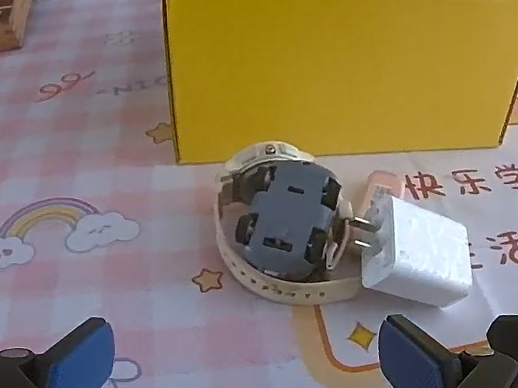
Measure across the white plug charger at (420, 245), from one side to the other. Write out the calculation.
Physical span ≈ 4.3 cm
Opposite edges: (406, 299), (430, 211)
Apparent span = √((430 - 406)² + (299 - 211)²) = 91 px
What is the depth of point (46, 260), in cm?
27.4
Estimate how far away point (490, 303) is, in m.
0.251
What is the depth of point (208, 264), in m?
0.274
